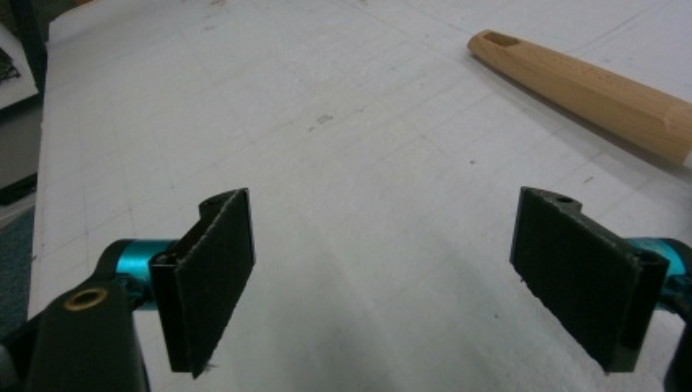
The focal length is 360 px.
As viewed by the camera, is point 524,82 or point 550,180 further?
point 524,82

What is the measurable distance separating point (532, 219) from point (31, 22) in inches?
17.95

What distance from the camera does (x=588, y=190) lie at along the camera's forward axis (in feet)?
0.454

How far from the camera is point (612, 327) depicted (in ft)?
0.216

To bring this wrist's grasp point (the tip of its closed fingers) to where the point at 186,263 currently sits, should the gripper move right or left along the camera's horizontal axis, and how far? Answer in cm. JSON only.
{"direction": "left", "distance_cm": 3.8}

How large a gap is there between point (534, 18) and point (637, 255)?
208mm

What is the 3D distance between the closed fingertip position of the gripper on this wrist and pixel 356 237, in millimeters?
35

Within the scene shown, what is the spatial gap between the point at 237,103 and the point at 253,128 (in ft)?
0.105

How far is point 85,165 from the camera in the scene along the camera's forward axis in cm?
21.6

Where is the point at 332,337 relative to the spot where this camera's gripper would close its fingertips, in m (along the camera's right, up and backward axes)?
(-0.014, -0.040, -0.009)

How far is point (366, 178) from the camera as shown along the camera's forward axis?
6.49 inches

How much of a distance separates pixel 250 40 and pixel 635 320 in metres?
0.288

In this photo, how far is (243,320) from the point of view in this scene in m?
0.131

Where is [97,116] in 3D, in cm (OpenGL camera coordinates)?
(-17.9, 5.7, -25.2)

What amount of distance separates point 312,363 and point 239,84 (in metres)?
0.187

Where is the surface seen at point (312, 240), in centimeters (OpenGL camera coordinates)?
(-1.4, -1.9, -14.9)

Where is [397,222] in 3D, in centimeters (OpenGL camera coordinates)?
(2.1, -1.1, -14.7)

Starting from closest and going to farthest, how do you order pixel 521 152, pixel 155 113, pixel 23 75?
pixel 521 152
pixel 155 113
pixel 23 75

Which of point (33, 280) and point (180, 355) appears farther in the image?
point (33, 280)

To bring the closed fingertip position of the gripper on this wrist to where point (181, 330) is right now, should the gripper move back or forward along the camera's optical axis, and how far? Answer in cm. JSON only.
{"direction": "back", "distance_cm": 4.7}

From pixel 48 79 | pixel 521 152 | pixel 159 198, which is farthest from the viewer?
pixel 48 79

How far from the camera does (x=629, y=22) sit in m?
0.198

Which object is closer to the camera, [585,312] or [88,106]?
[585,312]

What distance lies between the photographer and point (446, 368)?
10.9cm

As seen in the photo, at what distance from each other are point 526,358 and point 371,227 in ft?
0.230

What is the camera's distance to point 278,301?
0.134m

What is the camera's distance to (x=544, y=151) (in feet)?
0.507
